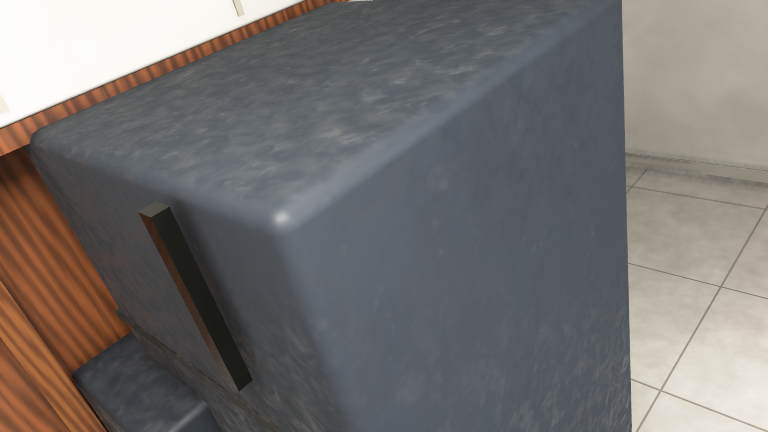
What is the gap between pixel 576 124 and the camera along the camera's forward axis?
1.183 m

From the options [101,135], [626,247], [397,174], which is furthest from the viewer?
[626,247]

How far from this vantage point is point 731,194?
12.192 feet

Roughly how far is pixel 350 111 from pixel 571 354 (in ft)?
2.777

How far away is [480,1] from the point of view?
136.0 centimetres

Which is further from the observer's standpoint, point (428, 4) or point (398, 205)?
point (428, 4)

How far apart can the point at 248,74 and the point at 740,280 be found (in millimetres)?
2876

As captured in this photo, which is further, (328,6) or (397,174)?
(328,6)

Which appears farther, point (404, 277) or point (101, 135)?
point (101, 135)

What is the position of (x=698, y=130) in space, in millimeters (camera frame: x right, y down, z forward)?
(2022, -550, 3795)

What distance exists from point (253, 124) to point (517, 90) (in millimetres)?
449

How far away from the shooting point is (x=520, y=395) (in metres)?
1.247

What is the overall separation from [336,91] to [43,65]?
0.703m

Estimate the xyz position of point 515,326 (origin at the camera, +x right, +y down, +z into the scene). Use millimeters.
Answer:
(260, 219, 1168)

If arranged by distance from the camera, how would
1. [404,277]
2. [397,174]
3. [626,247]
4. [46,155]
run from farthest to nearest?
[626,247], [46,155], [404,277], [397,174]

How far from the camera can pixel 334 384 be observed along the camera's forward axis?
834mm

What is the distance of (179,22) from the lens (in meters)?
1.474

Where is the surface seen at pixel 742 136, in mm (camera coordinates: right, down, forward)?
(2207, -489, 3633)

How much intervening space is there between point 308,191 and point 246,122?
1.090 feet

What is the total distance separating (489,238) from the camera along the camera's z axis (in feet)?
3.381

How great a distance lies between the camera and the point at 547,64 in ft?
3.459

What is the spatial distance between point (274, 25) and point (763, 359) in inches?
99.21

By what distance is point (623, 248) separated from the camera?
4.964 ft
